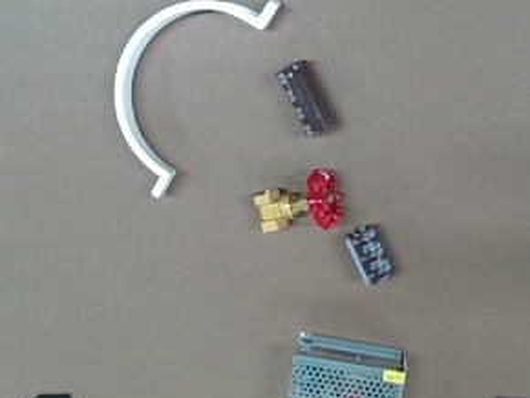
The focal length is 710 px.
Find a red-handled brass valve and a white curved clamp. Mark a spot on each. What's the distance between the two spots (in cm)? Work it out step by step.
Red-handled brass valve: pixel (278, 205), depth ≈ 61.4 cm
White curved clamp: pixel (125, 73), depth ≈ 60.7 cm
Difference in the image plane ≈ 17.3 cm
Depth difference = 61.4 − 60.7 = 0.7 cm
Total distance = √(difference in the image plane² + depth difference²) = √(17.3² + 0.7²) = 17.3 cm
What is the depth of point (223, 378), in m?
0.67
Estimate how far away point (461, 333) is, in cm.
64.7
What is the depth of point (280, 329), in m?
0.66
